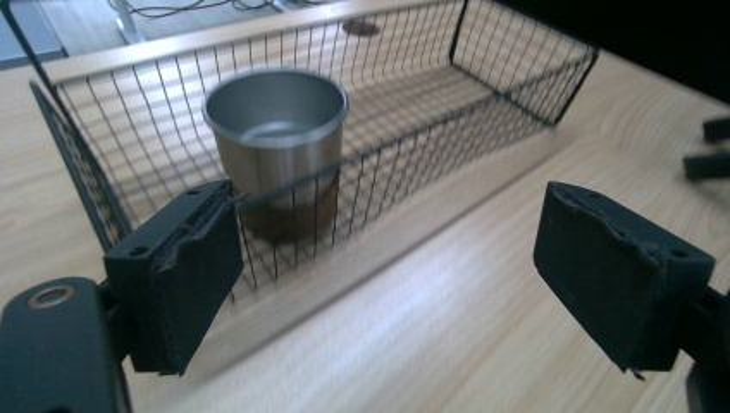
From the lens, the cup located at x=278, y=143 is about 18.1 centimetres away.
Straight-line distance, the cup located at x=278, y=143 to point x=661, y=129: 40.8 centimetres.
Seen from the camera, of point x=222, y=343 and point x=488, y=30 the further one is point x=488, y=30.
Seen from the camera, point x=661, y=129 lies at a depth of 38.5 centimetres.
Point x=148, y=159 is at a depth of 28.7 centimetres.
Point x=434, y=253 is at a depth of 25.3 centimetres.
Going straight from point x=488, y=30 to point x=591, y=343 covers 42.9 centimetres.
